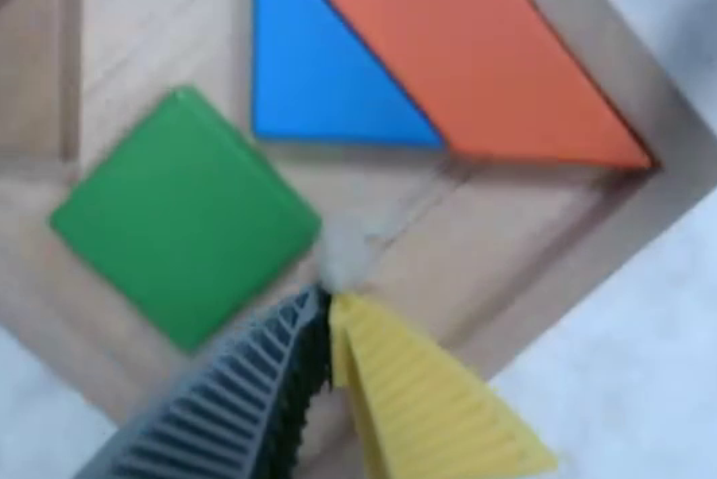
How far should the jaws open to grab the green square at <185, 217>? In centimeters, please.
About 3.6 cm
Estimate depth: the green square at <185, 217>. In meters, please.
About 0.111 m
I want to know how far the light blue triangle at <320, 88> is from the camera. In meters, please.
About 0.106 m
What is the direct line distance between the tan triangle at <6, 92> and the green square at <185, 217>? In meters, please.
About 0.040 m
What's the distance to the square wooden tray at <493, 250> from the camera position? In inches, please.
About 4.7 in
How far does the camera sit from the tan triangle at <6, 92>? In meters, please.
About 0.112 m
